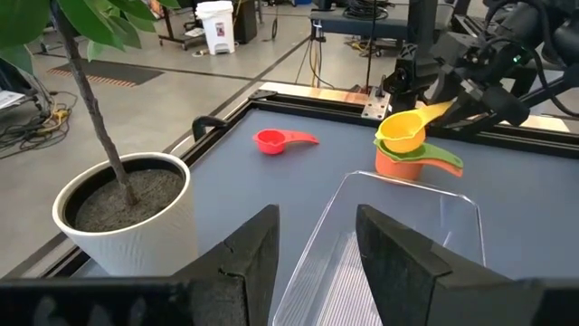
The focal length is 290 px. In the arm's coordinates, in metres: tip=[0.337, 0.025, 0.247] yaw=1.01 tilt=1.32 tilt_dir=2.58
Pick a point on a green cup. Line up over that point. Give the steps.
Green cup: at (434, 153)
Where the gripper would land: below the image
Error right in the image ≈ 0.224 m
Error up in the image ≈ 0.330 m
Image right, in the arm's axes = (cos(yaw), sin(yaw)) = (cos(1.01), sin(1.01)) = (0.532, 0.847)
Image up, in the arm's axes = (-sin(yaw), cos(yaw)) = (-0.847, 0.532)
Move = error right × image right + error up × image up = 0.224 × (0.532, 0.847) + 0.330 × (-0.847, 0.532) = (-0.160, 0.365) m
New position = tip + move = (0.337, 0.025) + (-0.160, 0.365) = (0.177, 0.390) m
Length of the move = √((-0.160)² + 0.365²) = 0.399 m
Lined up before moving (within 0.02 m)? 0.399 ≥ 0.02, so no
